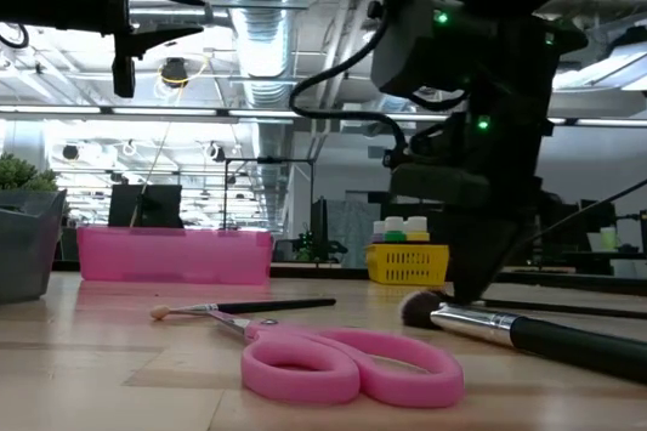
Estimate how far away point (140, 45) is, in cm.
41.8
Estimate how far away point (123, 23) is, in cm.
42.4
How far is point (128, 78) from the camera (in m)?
0.434
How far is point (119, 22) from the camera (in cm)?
41.1
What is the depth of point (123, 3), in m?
0.412
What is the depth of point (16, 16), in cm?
38.5
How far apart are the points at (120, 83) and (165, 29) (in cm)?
7.6
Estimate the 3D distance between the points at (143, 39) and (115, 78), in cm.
5.3
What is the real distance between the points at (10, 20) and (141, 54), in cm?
12.5
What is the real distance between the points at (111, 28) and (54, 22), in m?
0.053
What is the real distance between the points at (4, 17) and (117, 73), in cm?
11.0
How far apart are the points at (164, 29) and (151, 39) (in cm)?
1.8
